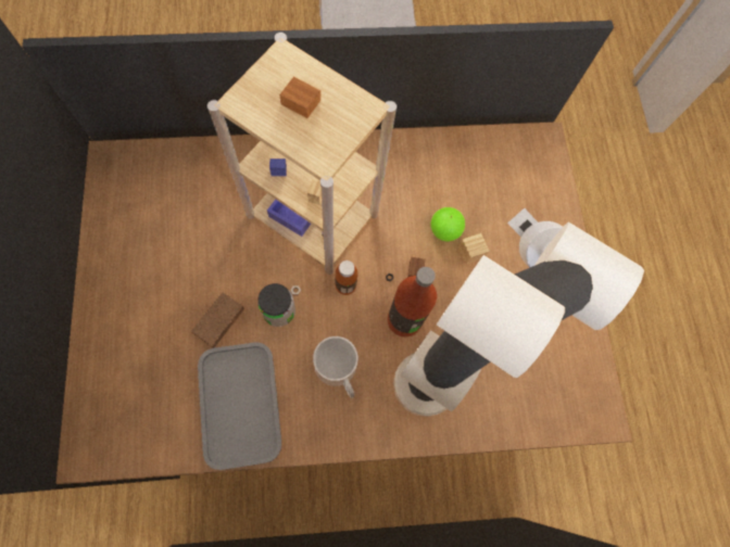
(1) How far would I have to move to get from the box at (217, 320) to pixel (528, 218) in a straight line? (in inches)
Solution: Estimated: 25.7 in.
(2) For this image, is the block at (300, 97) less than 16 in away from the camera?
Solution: Nope.
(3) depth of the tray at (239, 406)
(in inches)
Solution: Approximately 44.5 in.
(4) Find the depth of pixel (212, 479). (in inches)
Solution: About 76.1 in from the camera.
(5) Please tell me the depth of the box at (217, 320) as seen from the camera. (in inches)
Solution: Somewhere near 45.8 in.
